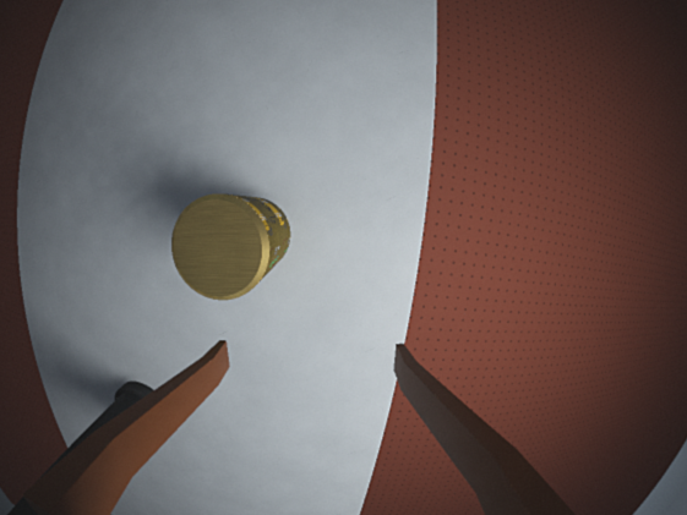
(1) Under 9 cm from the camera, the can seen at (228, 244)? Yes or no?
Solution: No.
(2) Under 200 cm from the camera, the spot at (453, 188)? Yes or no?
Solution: Yes.
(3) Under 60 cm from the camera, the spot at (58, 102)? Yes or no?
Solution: Yes.
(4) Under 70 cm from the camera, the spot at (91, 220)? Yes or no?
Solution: Yes.
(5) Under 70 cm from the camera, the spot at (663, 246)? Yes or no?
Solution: No.
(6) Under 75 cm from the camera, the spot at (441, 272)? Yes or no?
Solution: No.
